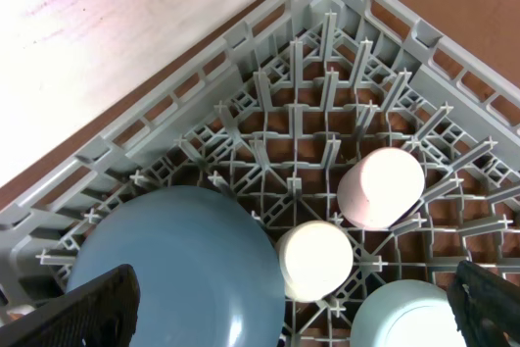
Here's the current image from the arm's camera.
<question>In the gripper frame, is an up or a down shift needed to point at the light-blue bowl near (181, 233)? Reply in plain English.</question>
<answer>Move down.</answer>
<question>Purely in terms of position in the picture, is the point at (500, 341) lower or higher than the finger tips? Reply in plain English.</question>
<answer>The point at (500, 341) is lower in the picture.</answer>
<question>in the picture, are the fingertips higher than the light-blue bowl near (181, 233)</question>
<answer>No.</answer>
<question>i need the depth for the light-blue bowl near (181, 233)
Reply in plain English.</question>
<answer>Close to 25.0 centimetres.</answer>
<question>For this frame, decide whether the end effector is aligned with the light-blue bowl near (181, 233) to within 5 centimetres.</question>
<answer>No</answer>
